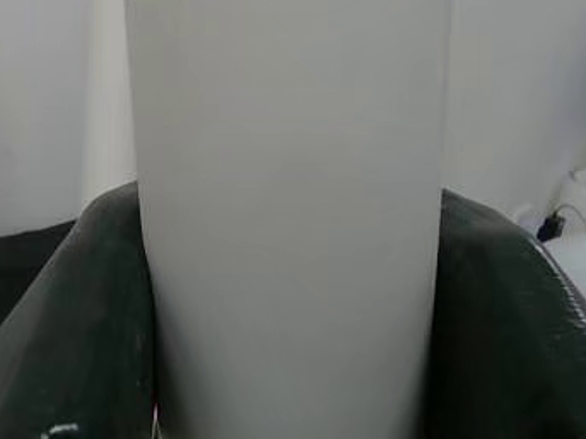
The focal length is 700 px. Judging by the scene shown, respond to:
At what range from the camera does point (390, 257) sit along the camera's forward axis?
2.73 inches

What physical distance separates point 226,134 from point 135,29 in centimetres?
1.5

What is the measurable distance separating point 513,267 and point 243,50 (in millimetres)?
34

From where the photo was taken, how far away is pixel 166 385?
3.07 inches

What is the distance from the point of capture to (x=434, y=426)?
81 millimetres

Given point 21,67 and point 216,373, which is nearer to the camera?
point 216,373

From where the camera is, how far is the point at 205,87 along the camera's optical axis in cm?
6.4

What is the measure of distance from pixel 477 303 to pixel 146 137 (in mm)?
37

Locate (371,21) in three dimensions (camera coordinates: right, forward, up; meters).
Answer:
(0.007, 0.063, 0.018)

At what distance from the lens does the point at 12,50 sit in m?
0.49

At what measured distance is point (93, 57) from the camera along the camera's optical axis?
30.3 cm

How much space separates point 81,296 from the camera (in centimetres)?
6.5

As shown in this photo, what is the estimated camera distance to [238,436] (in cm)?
7.4

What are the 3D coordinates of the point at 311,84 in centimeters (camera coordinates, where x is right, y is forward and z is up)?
(0.2, 6.3, 1.2)

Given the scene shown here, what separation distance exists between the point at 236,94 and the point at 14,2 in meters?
0.48

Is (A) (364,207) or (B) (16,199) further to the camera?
(B) (16,199)

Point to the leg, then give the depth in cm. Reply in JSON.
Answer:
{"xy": [279, 154], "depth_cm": 6.4}
